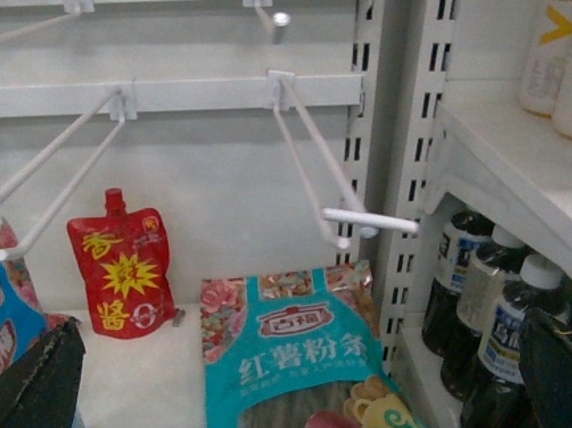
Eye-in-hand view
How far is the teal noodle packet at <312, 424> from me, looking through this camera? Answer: About 0.430 m.
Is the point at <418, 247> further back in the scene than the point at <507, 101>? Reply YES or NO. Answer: YES
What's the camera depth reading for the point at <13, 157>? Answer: 0.519 m, roughly.
